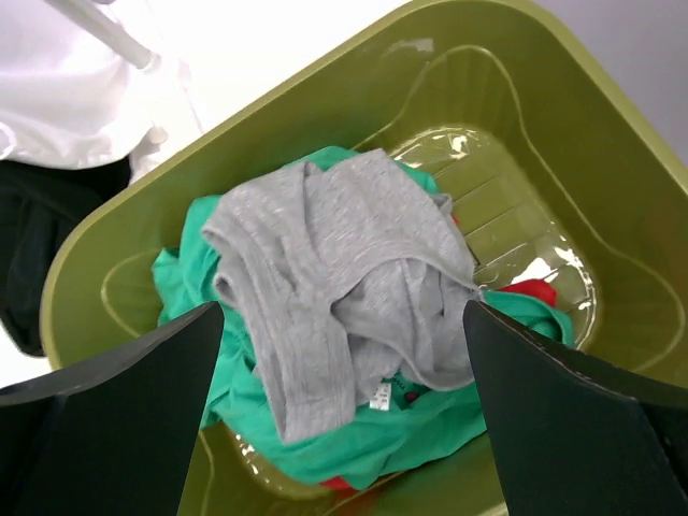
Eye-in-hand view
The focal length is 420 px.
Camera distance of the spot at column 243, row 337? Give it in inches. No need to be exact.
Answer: Around 11in
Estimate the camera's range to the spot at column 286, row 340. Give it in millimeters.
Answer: Around 247mm
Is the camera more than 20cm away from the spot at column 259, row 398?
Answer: Yes
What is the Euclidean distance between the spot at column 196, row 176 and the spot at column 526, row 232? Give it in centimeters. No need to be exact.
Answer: Around 27cm
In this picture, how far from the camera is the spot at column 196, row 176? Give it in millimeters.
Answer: Around 298mm
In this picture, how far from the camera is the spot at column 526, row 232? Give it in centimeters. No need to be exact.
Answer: Around 36cm
